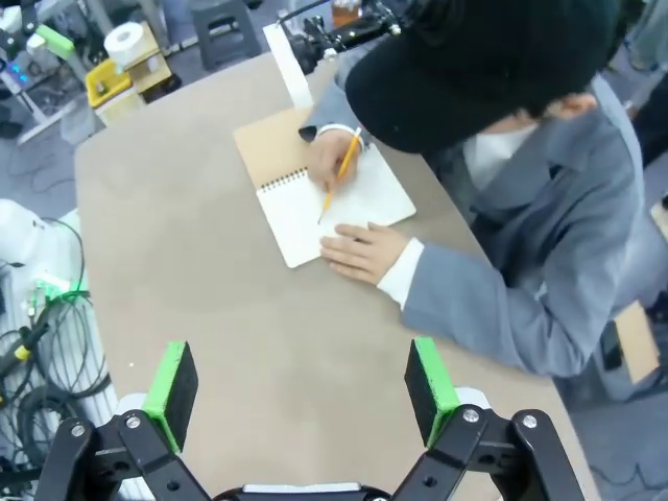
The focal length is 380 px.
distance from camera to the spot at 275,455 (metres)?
Looks like 0.452 m.
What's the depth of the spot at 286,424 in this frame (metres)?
I'd estimate 0.466 m.
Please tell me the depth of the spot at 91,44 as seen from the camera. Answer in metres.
1.755 m from the camera.
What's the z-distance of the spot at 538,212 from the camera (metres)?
I'd estimate 0.469 m.
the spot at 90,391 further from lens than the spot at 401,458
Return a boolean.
true
